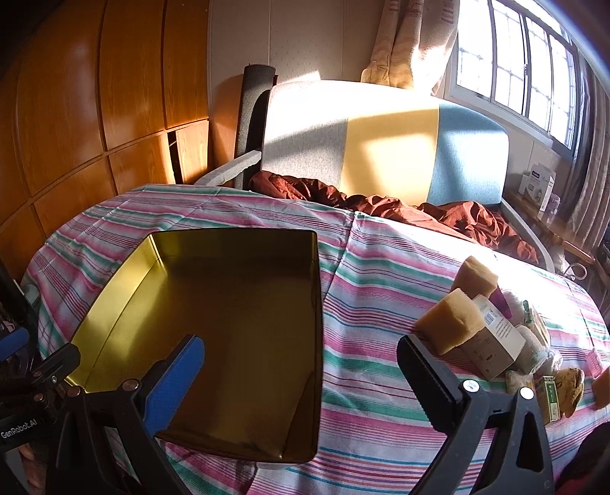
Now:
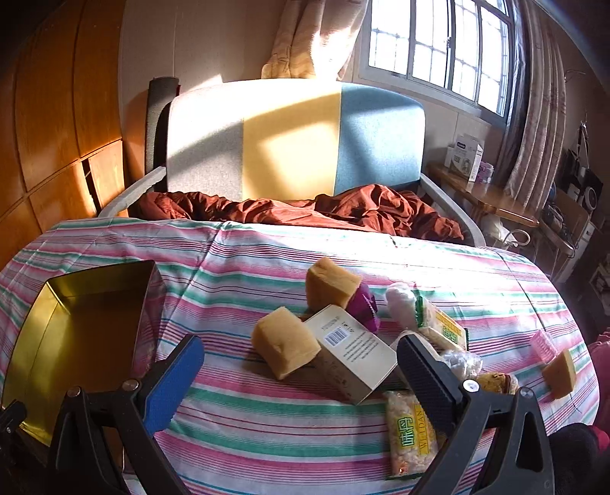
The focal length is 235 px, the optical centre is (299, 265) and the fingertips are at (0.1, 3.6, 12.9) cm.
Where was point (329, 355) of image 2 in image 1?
[486, 332]
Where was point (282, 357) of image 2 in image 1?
[464, 328]
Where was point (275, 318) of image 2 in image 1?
[456, 296]
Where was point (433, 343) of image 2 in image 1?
[537, 336]
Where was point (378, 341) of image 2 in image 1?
[511, 326]
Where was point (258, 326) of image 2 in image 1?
[443, 301]
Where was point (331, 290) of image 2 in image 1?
[482, 282]
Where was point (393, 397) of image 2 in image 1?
[514, 375]
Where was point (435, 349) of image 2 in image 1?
[539, 341]
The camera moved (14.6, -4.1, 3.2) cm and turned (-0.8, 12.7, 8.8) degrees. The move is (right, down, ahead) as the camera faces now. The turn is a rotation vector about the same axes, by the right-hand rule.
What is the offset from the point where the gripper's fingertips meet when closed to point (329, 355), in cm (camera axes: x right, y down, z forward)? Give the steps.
Same point in image 1: (486, 332)
Lens distortion: too large to triangulate
Depth by eye ≈ 21.0 cm
Right of the camera ≈ 2.8 cm
Down from the camera ≈ 8.5 cm
From the fingertips = (right, down, depth) - fingertips = (2.8, 8.5, 21.0) - (0.1, 3.6, 12.9) = (2.7, 4.9, 8.1) cm
Is that point where the fingertips would close? no
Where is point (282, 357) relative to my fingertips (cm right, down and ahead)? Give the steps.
Same point in image 1: (464, 328)
Lens distortion: too large to triangulate
Depth by eye ≈ 19.3 cm
Right of the camera ≈ -1.5 cm
Down from the camera ≈ 8.0 cm
From the fingertips = (right, down, depth) - fingertips = (-1.5, 8.0, 19.3) - (0.1, 3.6, 12.9) = (-1.6, 4.4, 6.4) cm
Is that point where the fingertips would close? no
